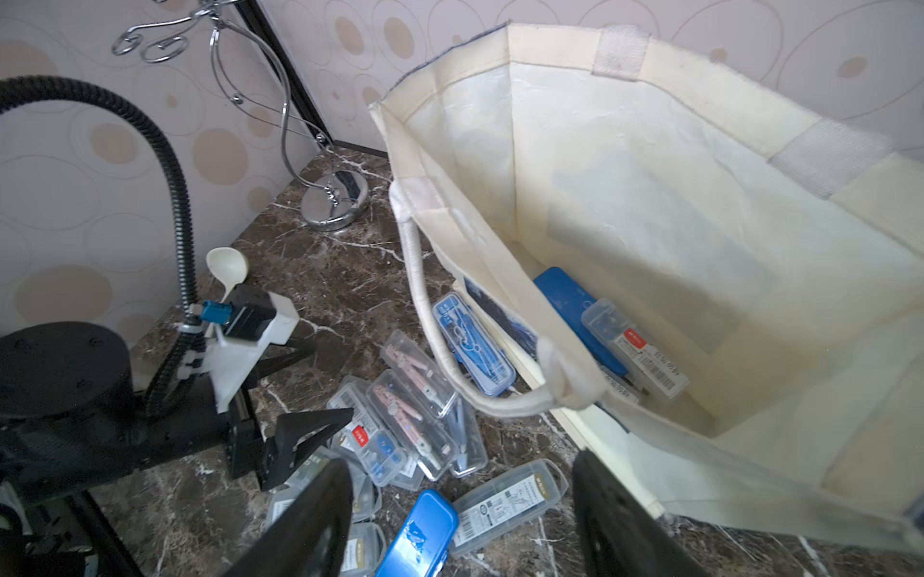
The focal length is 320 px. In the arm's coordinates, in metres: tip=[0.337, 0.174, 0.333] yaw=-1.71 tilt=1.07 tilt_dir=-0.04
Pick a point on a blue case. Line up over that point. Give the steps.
Blue case: at (569, 300)
Spot straight below the gripper: (510, 508)
Offset right in the image ≈ 0.094 m
Offset up in the image ≈ 0.214 m
Image right, in the arm's axes = (cos(yaw), sin(yaw)) = (cos(-1.71), sin(-1.71)) = (-0.139, -0.990)
Image up, in the arm's axes = (-sin(yaw), cos(yaw)) = (0.990, -0.139)
Move = offset right × image right + offset up × image up = 0.094 × (-0.139, -0.990) + 0.214 × (0.990, -0.139) = (0.199, -0.123) m
New position = tip + move = (0.337, 0.174) + (0.199, -0.123) = (0.536, 0.051) m
Length of the move = √(0.199² + (-0.123)²) = 0.234 m
Already lined up (within 0.02 m)? 0.234 ≥ 0.02, so no
